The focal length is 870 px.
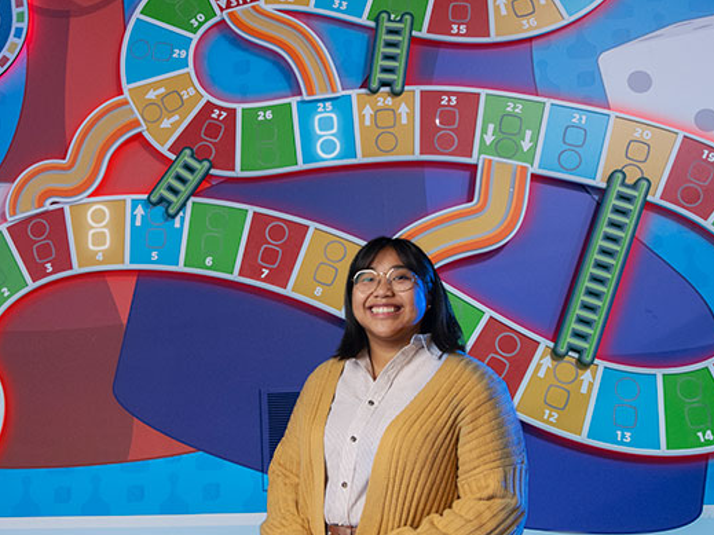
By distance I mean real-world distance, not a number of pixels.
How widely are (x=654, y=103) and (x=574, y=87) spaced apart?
22 cm

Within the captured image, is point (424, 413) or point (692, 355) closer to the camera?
point (424, 413)

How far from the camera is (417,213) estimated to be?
101 inches

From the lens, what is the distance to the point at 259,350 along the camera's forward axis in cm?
253

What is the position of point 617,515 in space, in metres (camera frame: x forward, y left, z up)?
(2.45, -0.69, -0.67)

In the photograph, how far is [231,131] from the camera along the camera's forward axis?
2.61m

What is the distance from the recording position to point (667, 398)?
2.48 m

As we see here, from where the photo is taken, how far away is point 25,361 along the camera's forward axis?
254cm

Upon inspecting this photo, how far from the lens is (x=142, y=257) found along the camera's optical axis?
257cm

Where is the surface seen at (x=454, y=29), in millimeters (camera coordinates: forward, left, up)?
(2649, -282, 709)

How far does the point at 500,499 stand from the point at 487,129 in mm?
1360

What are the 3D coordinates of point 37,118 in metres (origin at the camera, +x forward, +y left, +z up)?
(2.65, 1.01, 0.47)

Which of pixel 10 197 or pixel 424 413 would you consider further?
pixel 10 197

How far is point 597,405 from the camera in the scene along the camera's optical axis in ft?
8.12

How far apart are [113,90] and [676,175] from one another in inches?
66.0

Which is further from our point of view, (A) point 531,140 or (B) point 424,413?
(A) point 531,140

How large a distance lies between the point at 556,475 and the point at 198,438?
3.29 ft

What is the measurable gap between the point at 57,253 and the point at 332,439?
1.33m

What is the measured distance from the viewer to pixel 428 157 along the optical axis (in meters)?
2.59

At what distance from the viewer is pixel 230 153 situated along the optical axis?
8.55 ft

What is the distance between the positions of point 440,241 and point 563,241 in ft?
1.12
